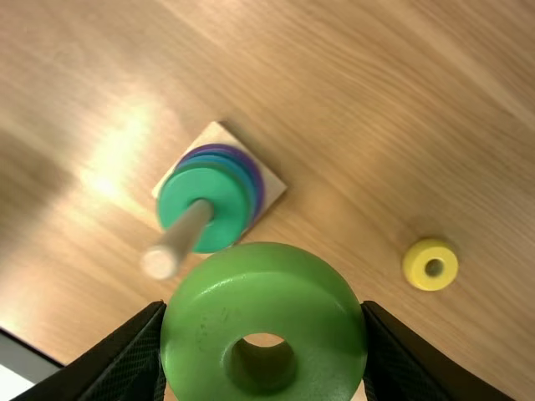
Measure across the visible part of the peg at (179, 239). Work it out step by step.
Actual size: about 1.5 cm
Edge pixels: (168, 228), (192, 251)
Apparent size = sqrt((192 - 168)^2 + (251 - 228)^2) = 33 px
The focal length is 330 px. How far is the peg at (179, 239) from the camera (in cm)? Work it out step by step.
Distance from the camera = focal length * actual size / apparent size = 330 * 1.5 / 33 = 15.0 cm
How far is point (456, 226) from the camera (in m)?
0.31
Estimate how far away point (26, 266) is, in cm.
30.7
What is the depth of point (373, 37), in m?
0.28
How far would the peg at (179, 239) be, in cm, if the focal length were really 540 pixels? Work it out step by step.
Distance from the camera = focal length * actual size / apparent size = 540 * 1.5 / 33 = 24.5 cm
